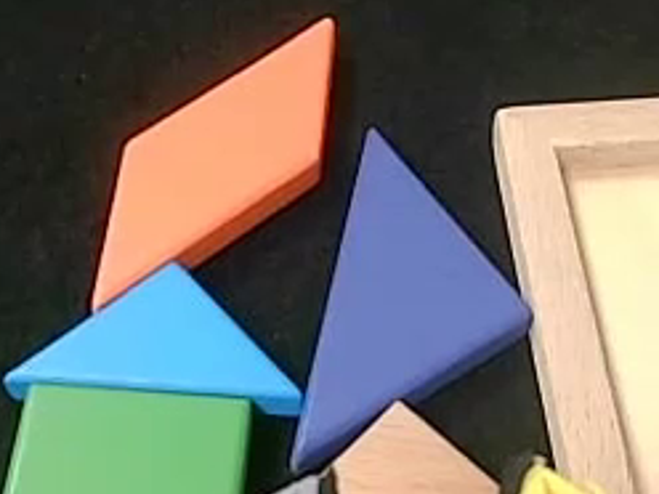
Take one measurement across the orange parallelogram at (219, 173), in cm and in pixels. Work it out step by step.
Physical size ≈ 2.6 cm
Edge pixels: (178, 107), (252, 226)
Size in pixels = √((252 − 178)² + (226 − 107)²) = 140 px
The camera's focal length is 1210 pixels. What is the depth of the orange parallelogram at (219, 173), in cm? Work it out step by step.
Depth = focal length × physical size ÷ size in pixels = 1210 × 2.6 ÷ 140 = 22.5 cm
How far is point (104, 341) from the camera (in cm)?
18.9
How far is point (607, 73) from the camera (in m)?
0.228
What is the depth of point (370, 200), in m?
0.210
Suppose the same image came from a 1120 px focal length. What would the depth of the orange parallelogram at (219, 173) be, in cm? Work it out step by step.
Depth = focal length × physical size ÷ size in pixels = 1120 × 2.6 ÷ 140 = 20.8 cm
